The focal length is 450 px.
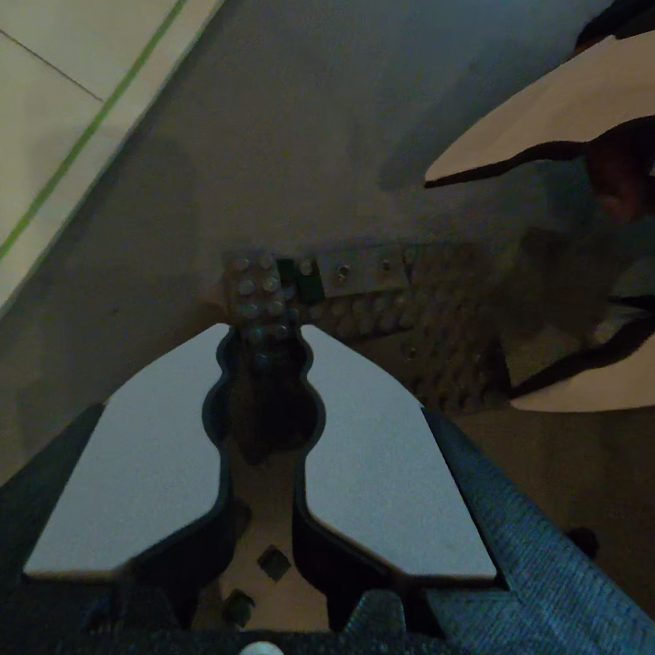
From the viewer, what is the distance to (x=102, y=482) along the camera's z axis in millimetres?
69

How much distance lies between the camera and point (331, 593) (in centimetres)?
7.1

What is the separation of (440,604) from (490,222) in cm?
17.7

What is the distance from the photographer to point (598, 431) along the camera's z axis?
0.730ft

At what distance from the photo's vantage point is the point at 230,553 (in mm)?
76

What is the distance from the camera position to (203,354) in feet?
0.352

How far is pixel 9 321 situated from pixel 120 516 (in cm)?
9.4

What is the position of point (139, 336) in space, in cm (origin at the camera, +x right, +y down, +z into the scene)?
(-6.3, 0.4, 14.0)

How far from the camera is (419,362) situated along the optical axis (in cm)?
16.5

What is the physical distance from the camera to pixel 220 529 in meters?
0.069

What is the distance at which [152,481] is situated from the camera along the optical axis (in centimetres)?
7.1

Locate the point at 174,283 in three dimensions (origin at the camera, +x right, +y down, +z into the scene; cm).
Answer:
(-5.3, -1.4, 14.7)

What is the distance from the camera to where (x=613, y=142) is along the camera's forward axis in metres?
0.165

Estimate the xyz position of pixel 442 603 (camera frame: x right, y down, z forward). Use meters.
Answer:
(0.015, 0.037, 0.060)

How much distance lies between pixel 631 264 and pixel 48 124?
257mm
